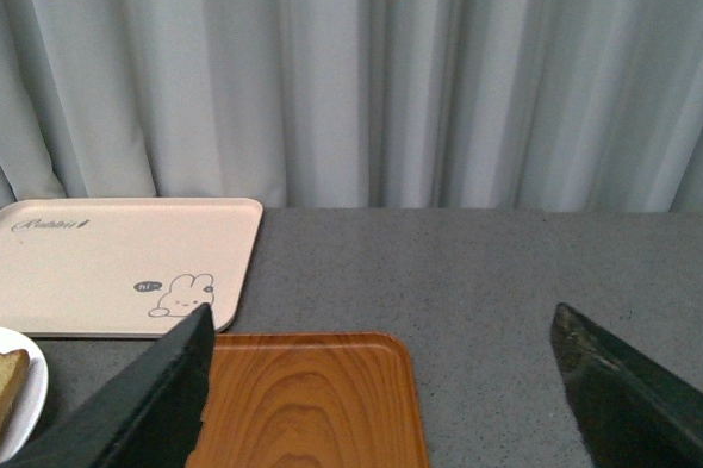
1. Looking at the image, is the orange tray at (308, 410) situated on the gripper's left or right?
left
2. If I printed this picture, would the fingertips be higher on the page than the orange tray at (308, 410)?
yes
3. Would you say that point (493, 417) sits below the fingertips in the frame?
yes
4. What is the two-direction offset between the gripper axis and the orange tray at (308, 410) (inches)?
left 1.2; down 11.1
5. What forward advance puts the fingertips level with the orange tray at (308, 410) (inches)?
7.4
